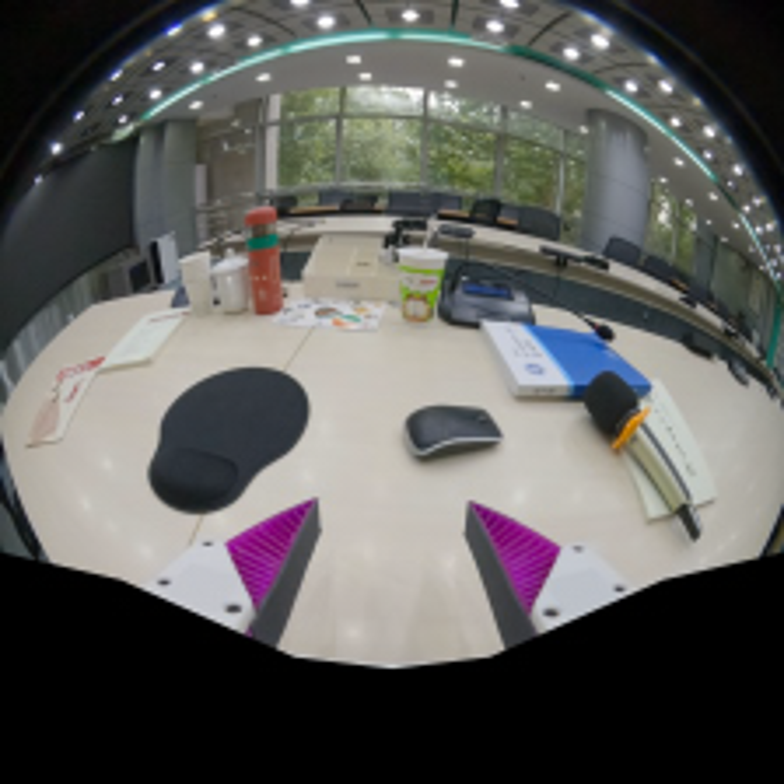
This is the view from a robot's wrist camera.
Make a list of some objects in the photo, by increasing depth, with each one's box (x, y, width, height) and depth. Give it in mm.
1. black mouse pad: [147, 368, 161, 146]; 308 mm
2. black computer mouse: [402, 406, 102, 52]; 312 mm
3. microphone with black foam: [584, 371, 116, 168]; 313 mm
4. blue and white box: [480, 322, 171, 77]; 440 mm
5. red thermos bottle: [245, 206, 39, 109]; 480 mm
6. pale green paper notepad: [102, 308, 84, 63]; 481 mm
7. green and white cup: [399, 248, 49, 78]; 488 mm
8. white ceramic mug: [214, 256, 34, 59]; 528 mm
9. sticker sheet: [273, 298, 112, 34]; 591 mm

